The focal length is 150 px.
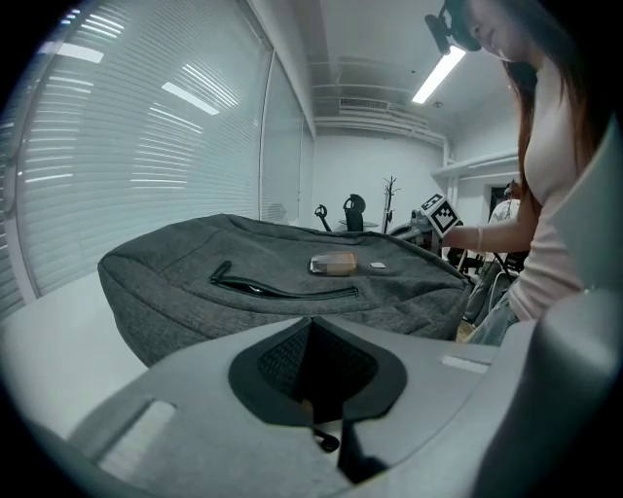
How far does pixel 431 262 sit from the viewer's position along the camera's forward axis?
8.02 inches

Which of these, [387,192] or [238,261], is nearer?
[238,261]

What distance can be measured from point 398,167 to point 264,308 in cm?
384.3

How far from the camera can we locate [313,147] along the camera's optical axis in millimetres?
2880

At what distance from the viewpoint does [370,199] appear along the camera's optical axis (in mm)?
3068

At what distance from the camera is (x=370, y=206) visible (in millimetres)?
3099

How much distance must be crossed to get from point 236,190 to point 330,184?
272.8 cm

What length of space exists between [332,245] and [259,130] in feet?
3.414

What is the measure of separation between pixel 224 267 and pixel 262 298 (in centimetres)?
6.1

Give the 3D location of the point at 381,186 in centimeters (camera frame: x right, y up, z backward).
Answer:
(156.5, 136.5, -296.4)

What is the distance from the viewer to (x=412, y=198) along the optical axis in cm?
288.1

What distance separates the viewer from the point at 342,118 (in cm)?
243.5

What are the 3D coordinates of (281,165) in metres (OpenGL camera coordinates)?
(-0.282, 0.793, -1.309)

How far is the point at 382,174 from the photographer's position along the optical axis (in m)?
2.908

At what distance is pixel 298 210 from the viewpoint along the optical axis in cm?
207.5

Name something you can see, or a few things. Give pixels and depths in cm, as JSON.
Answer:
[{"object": "small label", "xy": [378, 266], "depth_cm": 22.2}]

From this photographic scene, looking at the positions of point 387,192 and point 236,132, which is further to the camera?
point 387,192

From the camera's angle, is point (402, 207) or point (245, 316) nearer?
point (245, 316)
